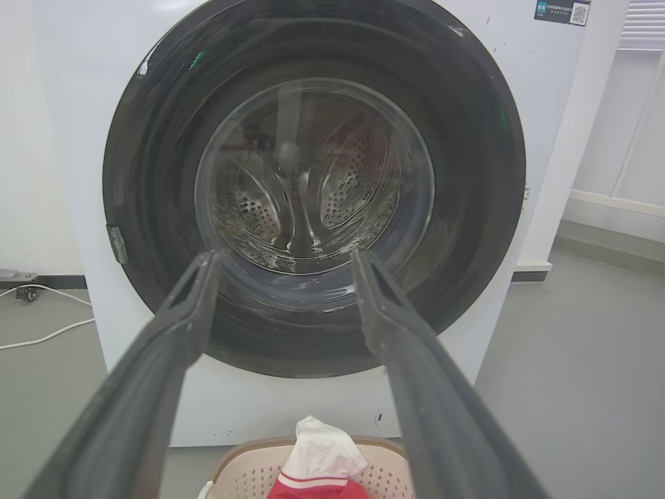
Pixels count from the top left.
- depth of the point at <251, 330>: 18 inches
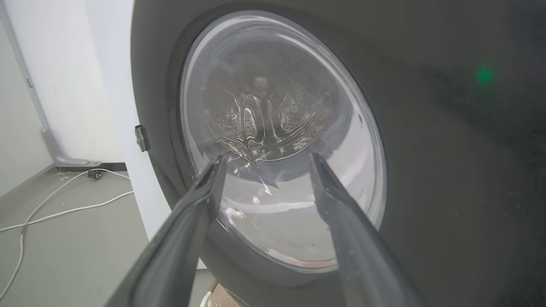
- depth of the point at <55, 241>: 27 inches
